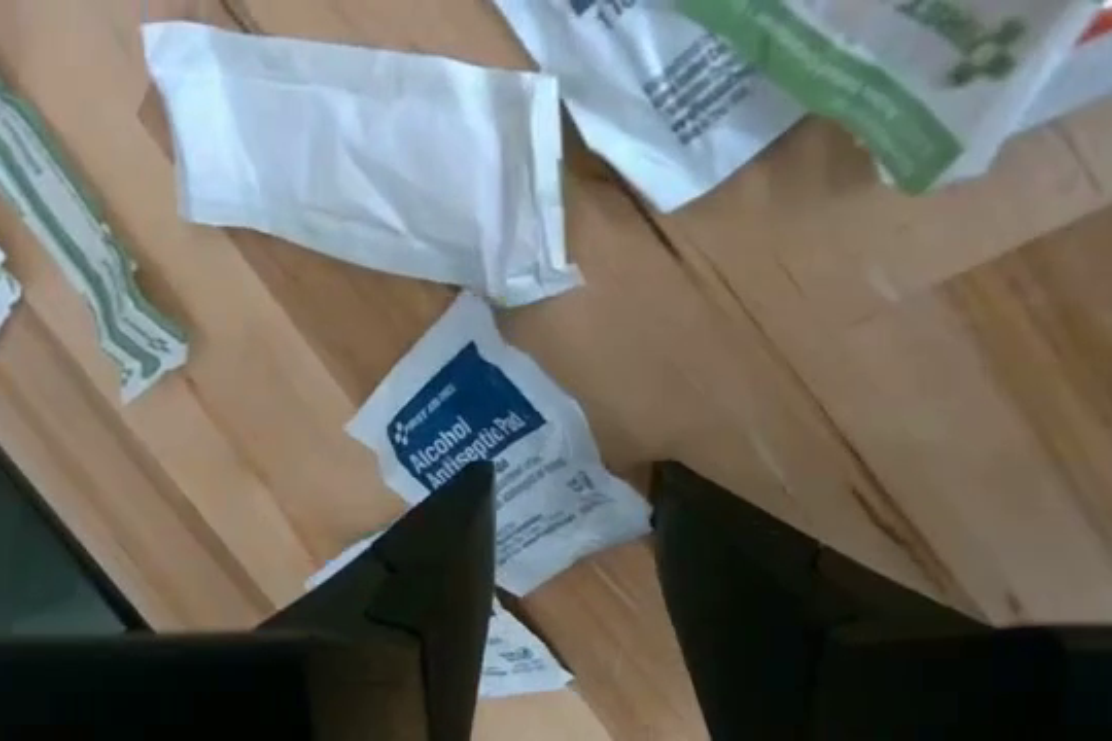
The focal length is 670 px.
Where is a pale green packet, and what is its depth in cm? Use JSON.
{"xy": [925, 71], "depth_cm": 6.5}
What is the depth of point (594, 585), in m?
0.128
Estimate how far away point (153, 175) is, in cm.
13.6
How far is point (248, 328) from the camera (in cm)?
14.4
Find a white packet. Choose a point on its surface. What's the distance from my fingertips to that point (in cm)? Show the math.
Where the fingertips would meet: at (584, 484), depth ≈ 10.9 cm
White packet: at (468, 404), depth ≈ 12.3 cm
Ahead = object depth - fingertip depth = 12.3 - 10.9 = 1.4 cm
Right of the fingertips ≈ -2.0 cm
Down from the fingertips ≈ -1.2 cm
Distance = sqrt(ahead^2 + right^2 + down^2) = sqrt(1.4^2 + (-2.0)^2 + (-1.2)^2) = 2.7 cm
